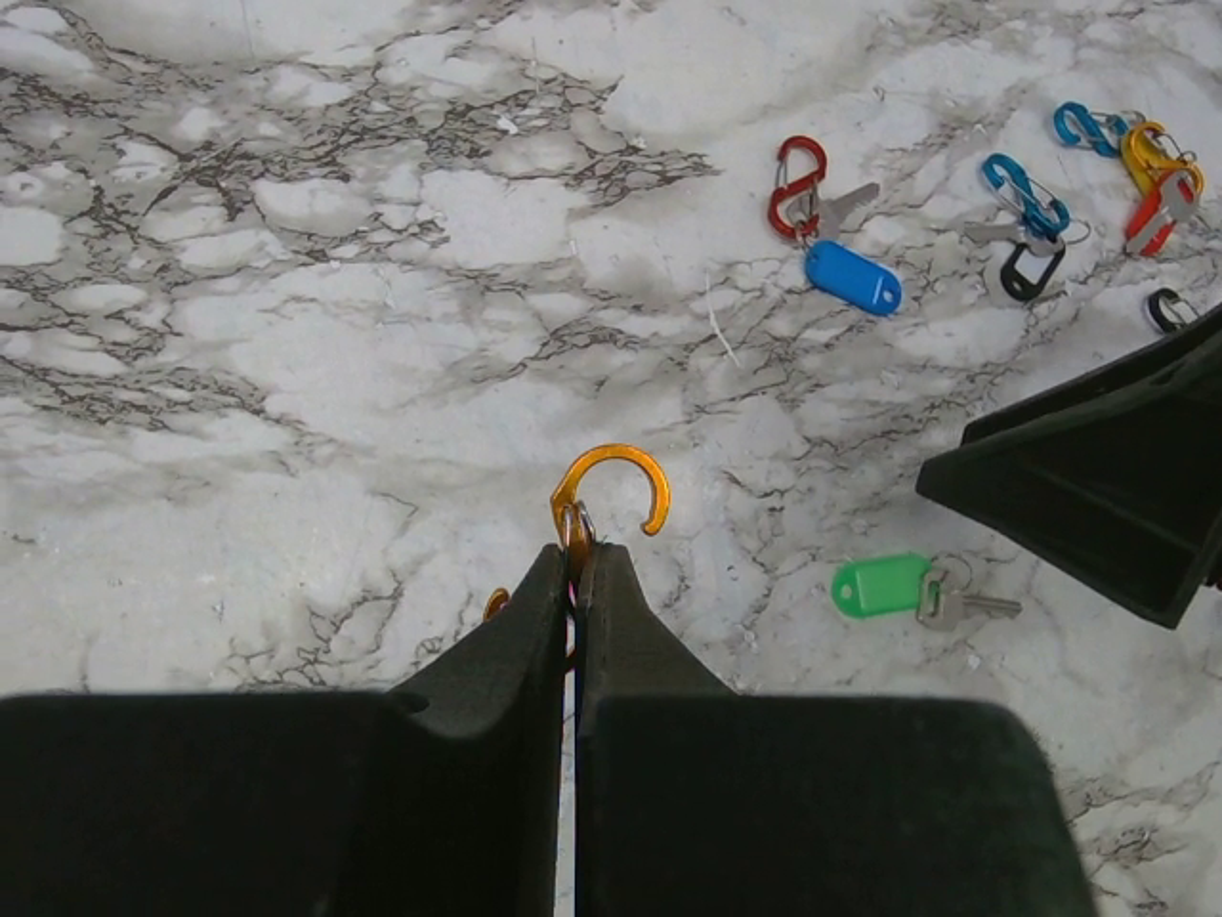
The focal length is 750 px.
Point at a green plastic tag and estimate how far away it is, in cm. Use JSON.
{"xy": [875, 587], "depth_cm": 30.0}
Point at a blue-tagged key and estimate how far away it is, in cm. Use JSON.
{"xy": [846, 276], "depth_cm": 32.5}
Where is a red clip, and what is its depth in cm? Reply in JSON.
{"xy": [787, 190], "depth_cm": 32.5}
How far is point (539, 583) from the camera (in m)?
0.117
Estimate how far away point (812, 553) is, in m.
0.298
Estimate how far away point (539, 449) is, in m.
0.276
